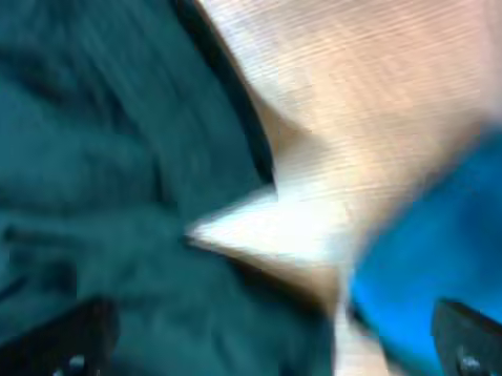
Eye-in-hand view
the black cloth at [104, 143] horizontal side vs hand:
Left.
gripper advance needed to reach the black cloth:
13 cm.
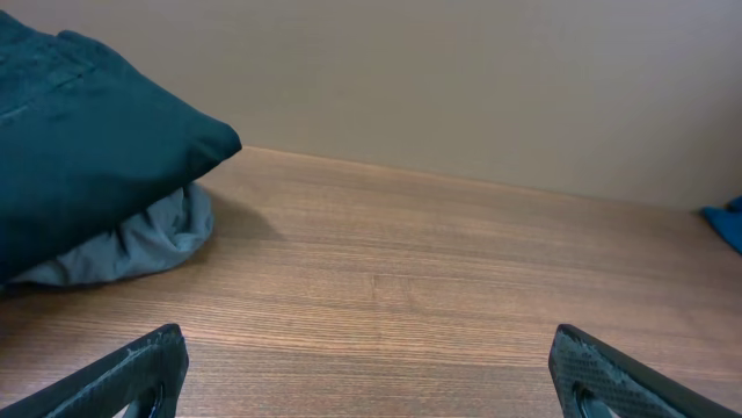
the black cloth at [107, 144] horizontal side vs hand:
Left.
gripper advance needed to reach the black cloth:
20 cm.
